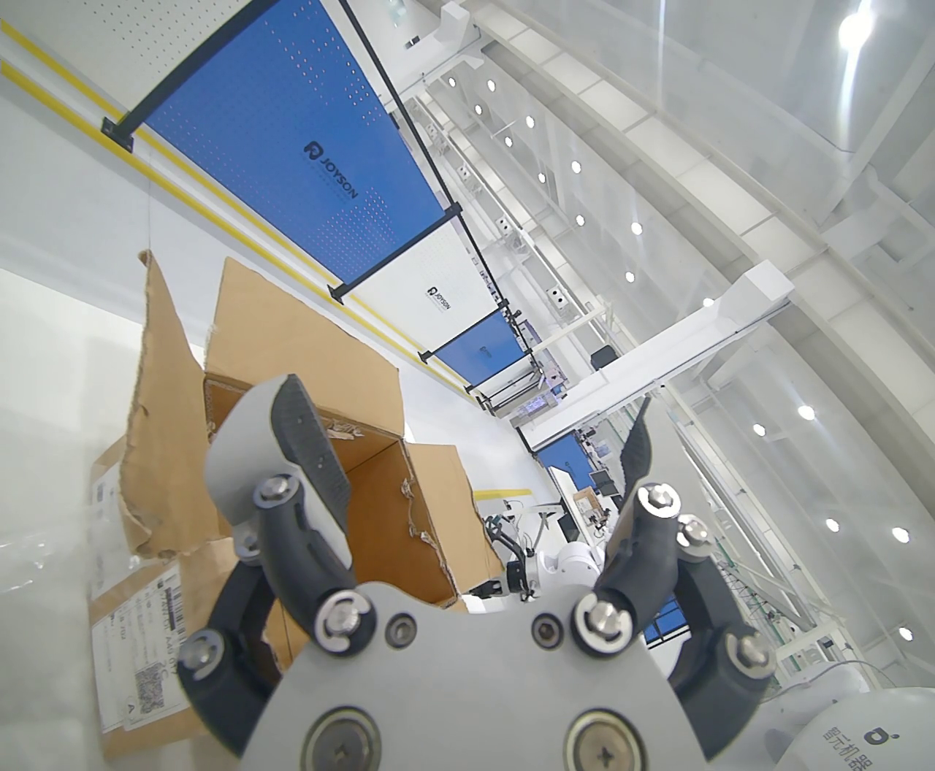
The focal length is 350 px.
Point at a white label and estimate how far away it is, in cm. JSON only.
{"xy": [134, 643], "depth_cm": 21.0}
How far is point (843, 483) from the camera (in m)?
4.611
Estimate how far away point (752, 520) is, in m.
5.781
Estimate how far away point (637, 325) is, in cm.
639.0
